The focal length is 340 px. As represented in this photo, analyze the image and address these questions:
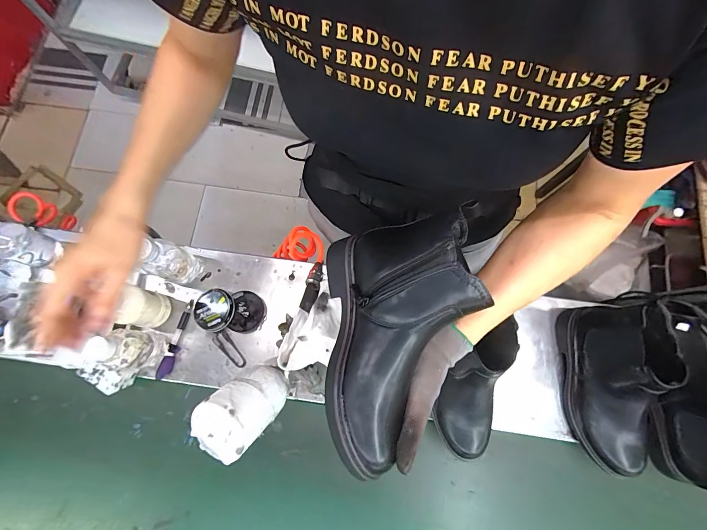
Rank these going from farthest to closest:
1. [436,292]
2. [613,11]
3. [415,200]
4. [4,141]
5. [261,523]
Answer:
[4,141]
[261,523]
[415,200]
[436,292]
[613,11]

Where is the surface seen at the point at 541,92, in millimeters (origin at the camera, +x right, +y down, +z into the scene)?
(107, -98, 194)

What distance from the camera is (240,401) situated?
1.415ft

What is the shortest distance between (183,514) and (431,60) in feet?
2.314

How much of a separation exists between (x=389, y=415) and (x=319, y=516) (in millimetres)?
365

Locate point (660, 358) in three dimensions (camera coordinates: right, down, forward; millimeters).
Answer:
(392, 120, 434)

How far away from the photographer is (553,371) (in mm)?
573

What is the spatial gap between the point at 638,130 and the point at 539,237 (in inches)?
5.26

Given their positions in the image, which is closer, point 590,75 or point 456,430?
point 590,75

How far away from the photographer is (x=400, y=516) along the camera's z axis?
21.35 inches

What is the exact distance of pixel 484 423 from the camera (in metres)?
0.495

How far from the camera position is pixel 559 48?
0.176 m

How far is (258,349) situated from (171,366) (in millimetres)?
143

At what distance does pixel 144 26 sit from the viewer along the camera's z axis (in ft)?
4.796

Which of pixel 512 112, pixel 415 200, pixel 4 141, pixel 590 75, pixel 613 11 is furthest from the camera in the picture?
pixel 4 141

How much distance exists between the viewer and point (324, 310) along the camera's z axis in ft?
1.552

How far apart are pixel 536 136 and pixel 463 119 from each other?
0.047 metres

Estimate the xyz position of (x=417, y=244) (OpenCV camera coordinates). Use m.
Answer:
(0.062, -0.020, 0.327)

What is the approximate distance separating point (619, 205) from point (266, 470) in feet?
1.969

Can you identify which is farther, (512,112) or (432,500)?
(432,500)

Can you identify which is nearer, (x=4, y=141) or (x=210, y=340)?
(x=210, y=340)

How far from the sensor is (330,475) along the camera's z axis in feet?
1.815

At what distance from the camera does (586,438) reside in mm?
532
